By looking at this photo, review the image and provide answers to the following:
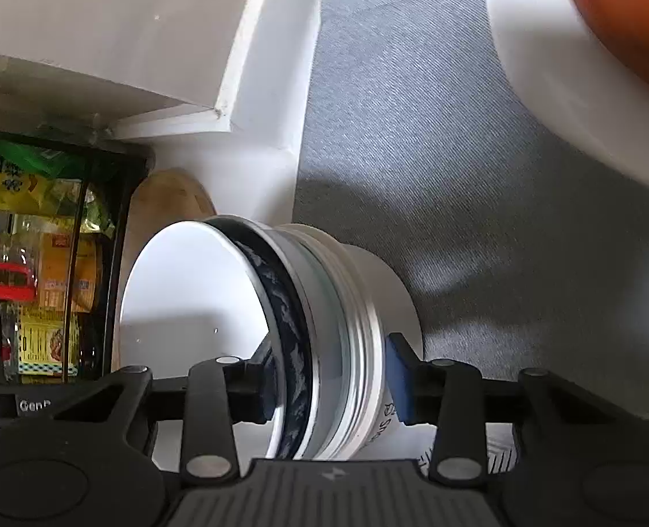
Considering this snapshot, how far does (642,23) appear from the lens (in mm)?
107

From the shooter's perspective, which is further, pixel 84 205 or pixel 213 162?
pixel 84 205

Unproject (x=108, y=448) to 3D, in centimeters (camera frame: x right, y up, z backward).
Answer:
(-3.5, -3.0, -5.8)

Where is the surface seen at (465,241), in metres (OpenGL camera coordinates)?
(0.060, 0.009, -0.177)

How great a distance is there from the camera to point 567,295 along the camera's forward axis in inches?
5.60

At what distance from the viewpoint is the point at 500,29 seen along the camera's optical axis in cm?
13.0

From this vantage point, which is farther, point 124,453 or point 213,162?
point 213,162

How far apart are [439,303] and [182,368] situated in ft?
0.399

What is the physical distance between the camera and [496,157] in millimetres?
167

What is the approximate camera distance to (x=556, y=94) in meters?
0.121

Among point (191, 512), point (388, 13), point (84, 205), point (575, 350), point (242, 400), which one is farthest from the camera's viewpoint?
point (84, 205)

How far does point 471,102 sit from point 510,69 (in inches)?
1.98

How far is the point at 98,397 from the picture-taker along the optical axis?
0.076 metres

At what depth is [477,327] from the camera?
17.0cm

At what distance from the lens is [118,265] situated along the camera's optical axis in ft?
1.633

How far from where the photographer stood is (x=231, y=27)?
24.2cm

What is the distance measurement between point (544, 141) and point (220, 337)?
16.5 centimetres

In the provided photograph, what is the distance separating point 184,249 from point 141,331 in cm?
4.8

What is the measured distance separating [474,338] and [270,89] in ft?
0.649

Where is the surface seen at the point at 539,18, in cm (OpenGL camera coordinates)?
(8.2, 9.2, -12.8)

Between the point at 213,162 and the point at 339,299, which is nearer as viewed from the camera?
the point at 339,299

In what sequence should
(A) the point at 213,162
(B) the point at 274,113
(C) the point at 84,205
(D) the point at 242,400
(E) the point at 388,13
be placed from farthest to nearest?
(C) the point at 84,205 → (A) the point at 213,162 → (B) the point at 274,113 → (E) the point at 388,13 → (D) the point at 242,400

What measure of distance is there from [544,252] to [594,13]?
98mm
